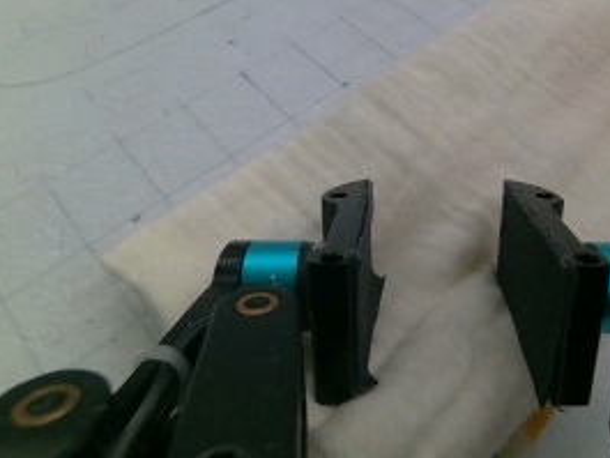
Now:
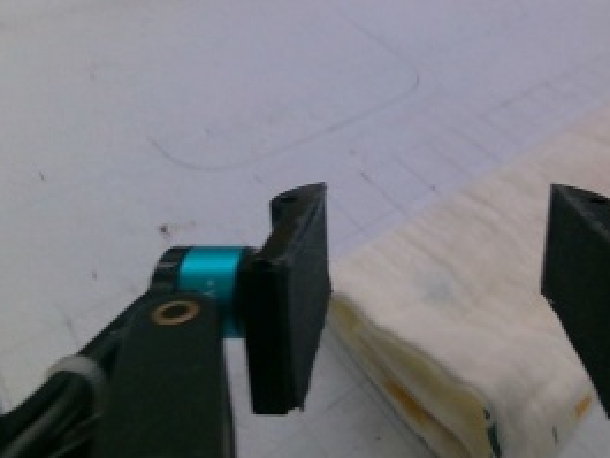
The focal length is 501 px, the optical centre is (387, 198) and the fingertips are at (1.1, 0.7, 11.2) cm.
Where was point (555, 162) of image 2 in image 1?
[512, 31]
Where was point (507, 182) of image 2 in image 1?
[434, 74]
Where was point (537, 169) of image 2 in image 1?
[483, 46]
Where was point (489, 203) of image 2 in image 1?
[401, 117]
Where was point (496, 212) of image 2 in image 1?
[410, 134]
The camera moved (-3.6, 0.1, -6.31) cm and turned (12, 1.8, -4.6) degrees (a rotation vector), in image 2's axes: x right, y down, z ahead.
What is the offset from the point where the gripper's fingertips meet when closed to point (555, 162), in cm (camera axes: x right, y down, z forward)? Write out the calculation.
Same point in image 1: (512, 31)
Lens distortion: small
With the camera's turn undone = (512, 31) rotated by (-12, -1.8, 4.6) degrees = (499, 151)
Disparity in x = 499 - 555 = -56 px
Pixels from centre = 499 - 387 = 112 px
Depth = (focal length · move right - pixels from centre · move ahead) / disparity = (501 · (-3.6) - 112 · (-6.31)) / (-56) = (-1803.6 - (-706.72)) / (-56) = -1096.88 / (-56) = 19.6 cm
Right of the camera = (x - centre x) · depth / focal length = (555 - 387) · 19.6 / 501 = 6.6 cm
Down from the camera = (y - centre y) · depth / focal length = (162 - 198) · 19.6 / 501 = -1.4 cm
Offset = (right, down, depth) - fingertips = (6.6, -1.4, 19.6) - (1.1, 0.7, 11.2) = (5.5, -2.1, 8.4) cm
Would closing now pinch that exact spot? no
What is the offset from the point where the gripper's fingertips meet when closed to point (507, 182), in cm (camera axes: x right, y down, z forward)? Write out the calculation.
Same point in image 1: (434, 74)
Lens distortion: small
With the camera's turn undone = (434, 74) rotated by (-12, -1.8, 4.6) degrees = (422, 185)
Disparity in x = 422 - 507 = -85 px
Pixels from centre = 422 - 387 = 35 px
Depth = (focal length · move right - pixels from centre · move ahead) / disparity = (501 · (-3.6) - 35 · (-6.31)) / (-85) = (-1803.6 - (-220.85)) / (-85) = -1582.75 / (-85) = 18.6 cm
Right of the camera = (x - centre x) · depth / focal length = (507 - 387) · 18.6 / 501 = 4.5 cm
Down from the camera = (y - centre y) · depth / focal length = (182 - 198) · 18.6 / 501 = -0.6 cm
Offset = (right, down, depth) - fingertips = (4.5, -0.6, 18.6) - (1.1, 0.7, 11.2) = (3.4, -1.3, 7.4) cm
Would closing now pinch that exact spot? no
